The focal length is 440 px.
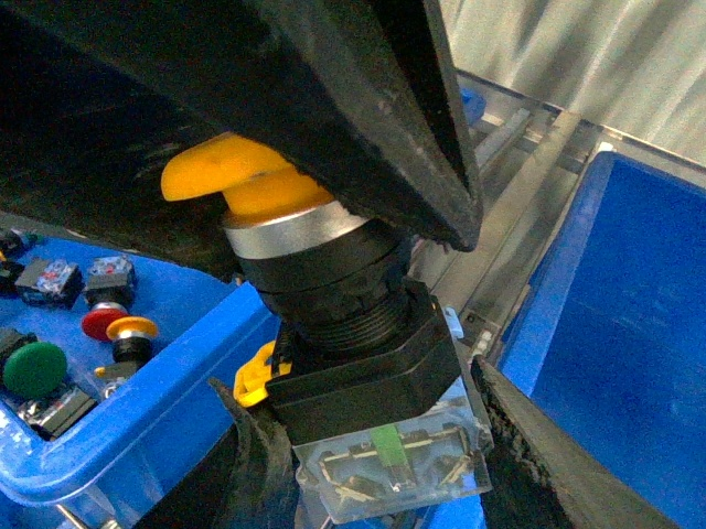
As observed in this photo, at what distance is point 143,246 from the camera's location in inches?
2.89

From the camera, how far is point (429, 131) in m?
0.061

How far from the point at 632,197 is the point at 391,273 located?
1.446 feet

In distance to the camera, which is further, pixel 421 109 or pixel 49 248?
pixel 49 248

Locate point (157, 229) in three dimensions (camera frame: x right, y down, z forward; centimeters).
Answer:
(-3.4, -0.7, 7.5)

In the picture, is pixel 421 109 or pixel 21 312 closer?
pixel 421 109

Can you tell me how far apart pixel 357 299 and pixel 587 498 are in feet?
0.142

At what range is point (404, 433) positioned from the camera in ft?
0.267

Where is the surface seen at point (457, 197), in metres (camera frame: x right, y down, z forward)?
(0.016, -0.011, 0.066)

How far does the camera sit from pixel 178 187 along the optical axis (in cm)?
6.2

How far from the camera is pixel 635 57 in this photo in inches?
32.43

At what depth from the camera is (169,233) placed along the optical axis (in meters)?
0.077

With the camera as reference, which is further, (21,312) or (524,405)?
(21,312)

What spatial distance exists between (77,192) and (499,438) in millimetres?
81

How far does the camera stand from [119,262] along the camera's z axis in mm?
404

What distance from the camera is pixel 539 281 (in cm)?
30.1

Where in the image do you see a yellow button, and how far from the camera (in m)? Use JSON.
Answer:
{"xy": [254, 376], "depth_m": 0.083}

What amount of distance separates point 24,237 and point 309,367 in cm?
46.8
